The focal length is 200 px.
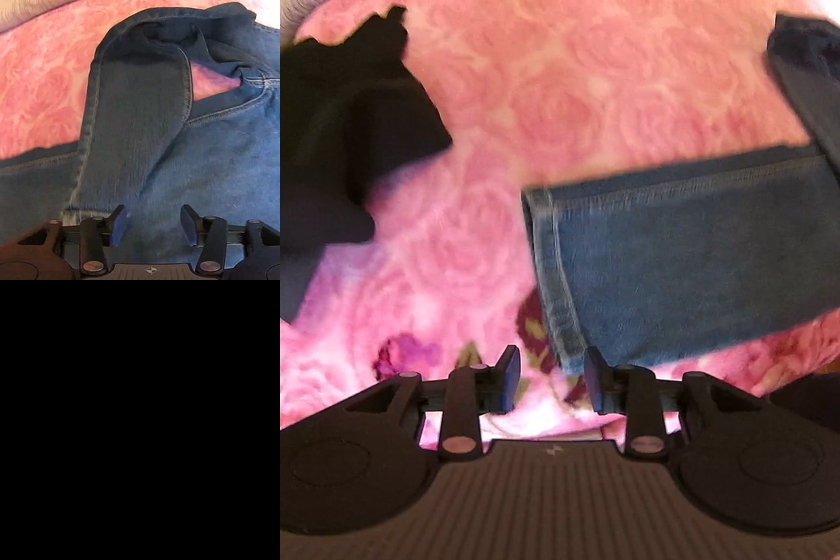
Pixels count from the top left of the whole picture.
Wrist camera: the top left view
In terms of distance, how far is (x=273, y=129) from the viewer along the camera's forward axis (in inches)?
9.19

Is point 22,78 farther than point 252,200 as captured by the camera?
Yes

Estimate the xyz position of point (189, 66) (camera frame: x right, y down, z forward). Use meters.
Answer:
(0.081, -0.124, 0.307)

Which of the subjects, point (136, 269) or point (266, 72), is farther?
point (266, 72)

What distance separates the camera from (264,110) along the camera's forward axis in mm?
248

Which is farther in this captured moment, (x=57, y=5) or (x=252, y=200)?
(x=57, y=5)

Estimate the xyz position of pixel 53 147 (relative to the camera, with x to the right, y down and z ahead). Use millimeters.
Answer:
(-148, 10, 317)

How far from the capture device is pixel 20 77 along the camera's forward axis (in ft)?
1.474

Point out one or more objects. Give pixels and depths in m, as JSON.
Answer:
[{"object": "pink rose-patterned blanket", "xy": [27, 83], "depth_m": 0.426}]

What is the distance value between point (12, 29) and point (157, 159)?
87.2 centimetres

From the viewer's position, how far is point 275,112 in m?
0.232

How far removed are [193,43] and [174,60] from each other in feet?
0.143

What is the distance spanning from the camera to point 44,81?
410 mm

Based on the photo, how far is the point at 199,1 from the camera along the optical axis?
431 millimetres

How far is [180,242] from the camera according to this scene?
0.214 meters

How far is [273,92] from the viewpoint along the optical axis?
234mm

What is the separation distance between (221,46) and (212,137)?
157mm

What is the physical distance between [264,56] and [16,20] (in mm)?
891
